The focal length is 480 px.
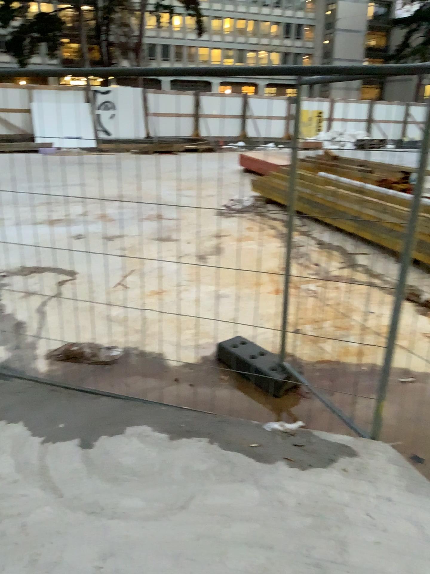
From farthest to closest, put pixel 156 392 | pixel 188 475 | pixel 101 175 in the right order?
pixel 156 392 > pixel 101 175 > pixel 188 475

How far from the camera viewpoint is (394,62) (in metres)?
1.87

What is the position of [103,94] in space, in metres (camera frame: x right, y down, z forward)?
(-0.54, -0.91, 2.32)

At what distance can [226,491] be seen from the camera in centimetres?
203

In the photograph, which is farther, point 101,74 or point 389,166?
point 101,74

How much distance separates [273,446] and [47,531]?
3.48ft

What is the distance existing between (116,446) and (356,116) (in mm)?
1867

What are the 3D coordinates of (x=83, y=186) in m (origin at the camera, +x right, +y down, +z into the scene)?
(-0.70, -0.50, 2.52)

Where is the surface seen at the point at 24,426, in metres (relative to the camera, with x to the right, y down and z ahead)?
(-0.99, 0.76, 2.49)

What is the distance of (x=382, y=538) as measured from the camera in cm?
179

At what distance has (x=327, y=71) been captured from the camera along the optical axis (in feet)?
7.27

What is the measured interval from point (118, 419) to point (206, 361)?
1.14 metres

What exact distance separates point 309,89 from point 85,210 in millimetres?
1400

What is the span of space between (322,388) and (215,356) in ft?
2.67

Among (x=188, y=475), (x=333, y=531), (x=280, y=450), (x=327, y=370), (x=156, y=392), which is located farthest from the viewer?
(x=327, y=370)

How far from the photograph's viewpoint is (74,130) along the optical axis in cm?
242

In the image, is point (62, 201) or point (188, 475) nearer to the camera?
point (188, 475)

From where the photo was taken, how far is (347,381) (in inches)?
130

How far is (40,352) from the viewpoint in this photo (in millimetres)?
3596

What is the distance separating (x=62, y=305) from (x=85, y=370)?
99 centimetres

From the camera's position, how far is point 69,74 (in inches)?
91.3

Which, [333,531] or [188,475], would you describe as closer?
[333,531]

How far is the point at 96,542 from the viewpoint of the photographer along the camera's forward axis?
1.79m
